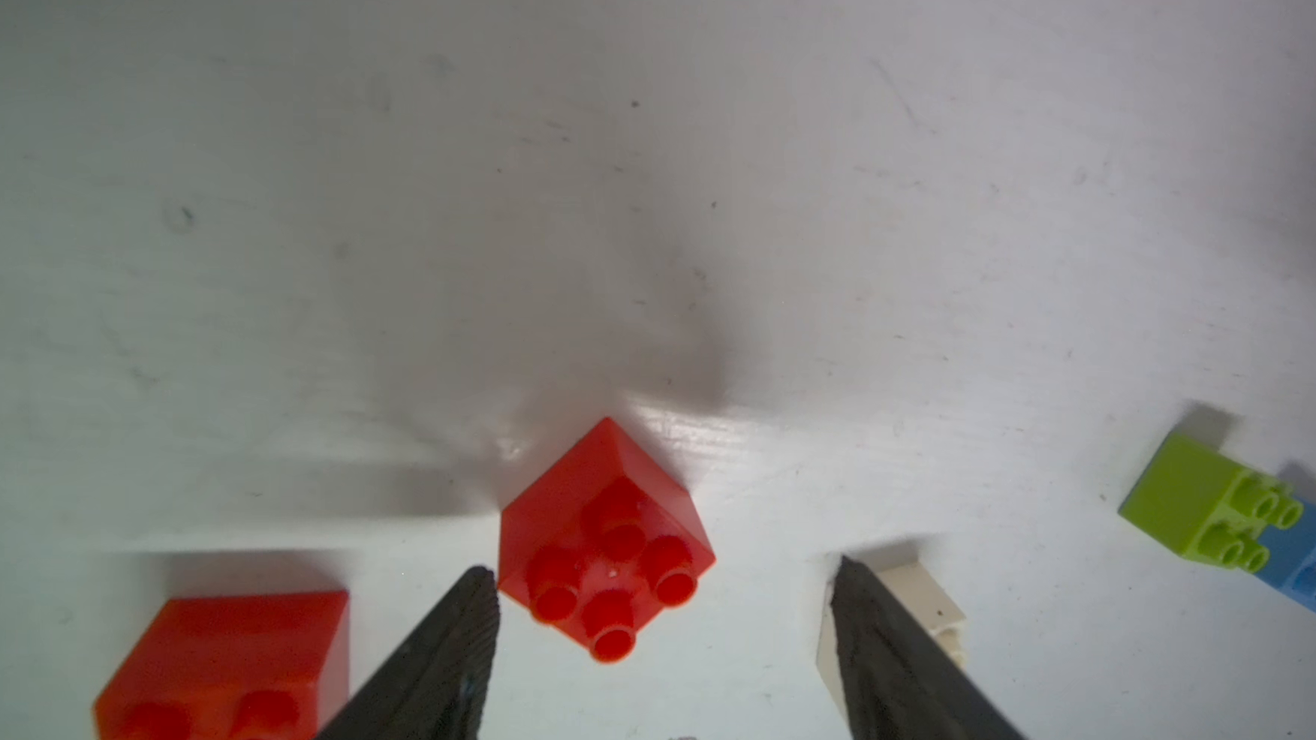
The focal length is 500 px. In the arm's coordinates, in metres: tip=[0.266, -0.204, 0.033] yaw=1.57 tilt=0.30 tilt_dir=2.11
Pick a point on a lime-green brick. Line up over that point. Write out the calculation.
Lime-green brick: at (1197, 501)
Spot straight below the gripper: (664, 573)
Offset right in the picture ≈ 0.168 m
Offset up in the picture ≈ -0.024 m (measured in the arm's xy plane; from this camera angle, the point appears above the landing spot)
Picture right, in the arm's axes = (cos(yaw), sin(yaw)) = (cos(1.57), sin(1.57)) = (0.001, 1.000)
Picture up, in the arm's axes = (-sin(yaw), cos(yaw)) = (-1.000, 0.001)
Move = offset right × picture right + offset up × picture up = 0.168 × (0.001, 1.000) + (-0.024) × (-1.000, 0.001) = (0.024, 0.168) m
Goal = tip + move = (0.266, -0.204) + (0.024, 0.168) = (0.290, -0.036) m
Distance to move = √(0.024² + 0.168²) = 0.170 m
Lined up to begin with (within 0.02 m)? 0.170 ≥ 0.02, so no
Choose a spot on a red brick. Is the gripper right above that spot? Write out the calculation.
Red brick: at (603, 548)
Spot straight below the gripper: (664, 573)
Offset right in the picture ≈ -0.012 m
Offset up in the picture ≈ 0.007 m
Picture right, in the arm's axes = (cos(yaw), sin(yaw)) = (cos(1.57), sin(1.57)) = (0.001, 1.000)
Picture up, in the arm's axes = (-sin(yaw), cos(yaw)) = (-1.000, 0.001)
Move = offset right × picture right + offset up × picture up = -0.012 × (0.001, 1.000) + 0.007 × (-1.000, 0.001) = (-0.007, -0.012) m
Goal = tip + move = (0.266, -0.204) + (-0.007, -0.012) = (0.259, -0.216) m
Distance to move = √((-0.007)² + (-0.012)²) = 0.014 m
Lined up (within 0.02 m)? 0.014 < 0.02, so yes
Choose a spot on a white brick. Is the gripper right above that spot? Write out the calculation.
White brick: at (932, 601)
Spot straight below the gripper: (664, 573)
Offset right in the picture ≈ 0.080 m
Offset up in the picture ≈ -0.041 m
Picture right, in the arm's axes = (cos(yaw), sin(yaw)) = (cos(1.57), sin(1.57)) = (0.001, 1.000)
Picture up, in the arm's axes = (-sin(yaw), cos(yaw)) = (-1.000, 0.001)
Move = offset right × picture right + offset up × picture up = 0.080 × (0.001, 1.000) + (-0.041) × (-1.000, 0.001) = (0.041, 0.080) m
Goal = tip + move = (0.266, -0.204) + (0.041, 0.080) = (0.307, -0.124) m
Distance to move = √(0.041² + 0.080²) = 0.090 m
Lined up (within 0.02 m)? 0.090 ≥ 0.02, so no
